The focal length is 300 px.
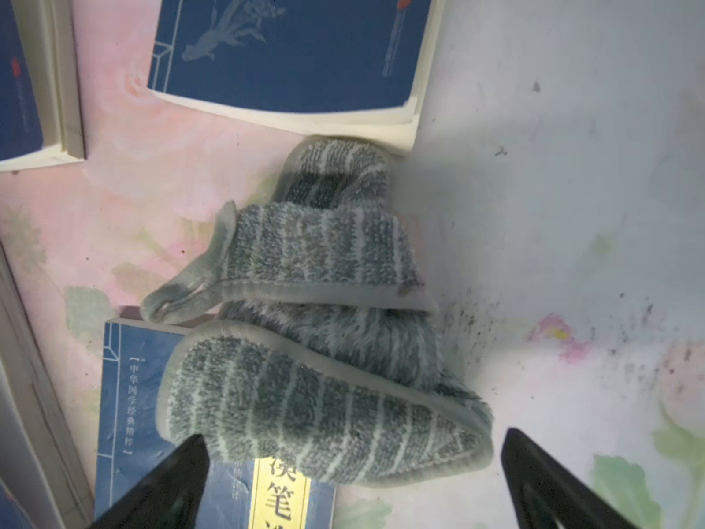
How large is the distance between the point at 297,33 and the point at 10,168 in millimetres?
173

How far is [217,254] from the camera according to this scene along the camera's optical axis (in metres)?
0.112

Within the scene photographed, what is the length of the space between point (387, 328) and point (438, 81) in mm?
118

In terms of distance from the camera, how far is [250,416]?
101mm

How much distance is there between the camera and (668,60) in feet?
0.475

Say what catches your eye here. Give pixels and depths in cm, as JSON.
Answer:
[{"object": "crumpled grey striped cloth", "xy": [317, 256], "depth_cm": 11.0}]

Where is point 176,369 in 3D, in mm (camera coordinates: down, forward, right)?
(36, 107, -65)

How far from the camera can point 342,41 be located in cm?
12.9

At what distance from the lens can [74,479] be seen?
16.2cm

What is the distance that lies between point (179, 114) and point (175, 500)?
16.2 centimetres

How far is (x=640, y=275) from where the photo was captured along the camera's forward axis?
14.9 cm

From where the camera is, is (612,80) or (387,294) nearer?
(387,294)

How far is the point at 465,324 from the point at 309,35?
0.147m

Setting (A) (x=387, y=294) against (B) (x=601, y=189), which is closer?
(A) (x=387, y=294)

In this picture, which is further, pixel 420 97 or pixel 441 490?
pixel 441 490

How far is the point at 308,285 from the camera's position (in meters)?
0.107

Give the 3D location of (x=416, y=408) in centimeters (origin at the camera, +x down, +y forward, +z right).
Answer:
(4.7, 10.5, 2.2)

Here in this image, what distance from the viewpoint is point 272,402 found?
3.99 inches
